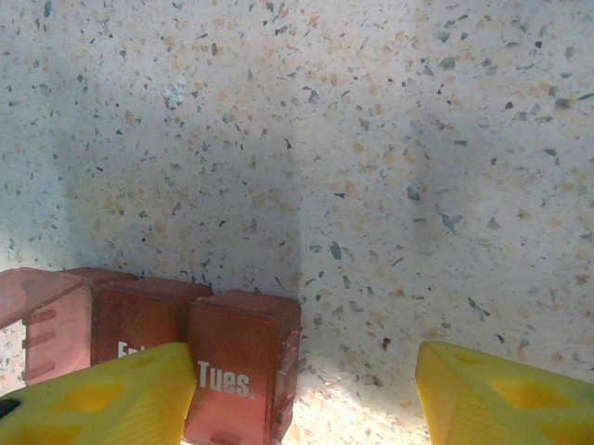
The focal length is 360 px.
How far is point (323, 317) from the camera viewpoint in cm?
10.7

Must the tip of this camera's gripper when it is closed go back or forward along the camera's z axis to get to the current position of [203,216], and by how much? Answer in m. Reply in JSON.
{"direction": "forward", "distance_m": 0.024}

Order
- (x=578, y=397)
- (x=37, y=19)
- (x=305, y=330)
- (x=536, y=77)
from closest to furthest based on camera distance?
(x=578, y=397), (x=536, y=77), (x=305, y=330), (x=37, y=19)

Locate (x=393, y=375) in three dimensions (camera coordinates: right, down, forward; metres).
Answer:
(0.027, 0.042, 0.102)

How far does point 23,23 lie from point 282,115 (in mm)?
111

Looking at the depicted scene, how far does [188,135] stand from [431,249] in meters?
0.082

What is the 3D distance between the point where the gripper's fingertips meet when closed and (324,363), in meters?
0.017

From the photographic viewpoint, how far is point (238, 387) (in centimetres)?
9.4

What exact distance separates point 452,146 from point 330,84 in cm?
3.8

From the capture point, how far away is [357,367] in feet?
0.343

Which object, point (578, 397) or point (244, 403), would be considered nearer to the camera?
point (578, 397)

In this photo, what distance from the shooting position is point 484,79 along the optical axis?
0.092 meters

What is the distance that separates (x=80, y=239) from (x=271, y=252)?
7.5 cm

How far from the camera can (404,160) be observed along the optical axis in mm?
98

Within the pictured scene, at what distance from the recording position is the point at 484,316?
0.310 feet

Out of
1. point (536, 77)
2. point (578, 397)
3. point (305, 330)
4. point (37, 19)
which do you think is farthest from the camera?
point (37, 19)

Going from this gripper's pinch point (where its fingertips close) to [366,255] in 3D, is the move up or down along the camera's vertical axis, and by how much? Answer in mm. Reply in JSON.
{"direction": "up", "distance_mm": 26}

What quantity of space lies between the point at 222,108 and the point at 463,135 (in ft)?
0.232

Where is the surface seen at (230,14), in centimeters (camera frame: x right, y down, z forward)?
(-2.1, -6.5, 11.1)

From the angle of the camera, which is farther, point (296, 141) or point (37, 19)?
point (37, 19)

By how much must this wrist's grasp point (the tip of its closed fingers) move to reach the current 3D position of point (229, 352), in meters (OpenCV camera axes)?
(-0.019, -0.002, 0.001)

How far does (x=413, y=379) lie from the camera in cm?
10.0

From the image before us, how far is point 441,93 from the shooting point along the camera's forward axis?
9.5cm

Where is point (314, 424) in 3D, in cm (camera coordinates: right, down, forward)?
(0.5, 6.0, 10.9)

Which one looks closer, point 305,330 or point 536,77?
point 536,77

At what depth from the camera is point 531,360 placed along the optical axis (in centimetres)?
9.2

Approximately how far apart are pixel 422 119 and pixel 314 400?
8.7 centimetres
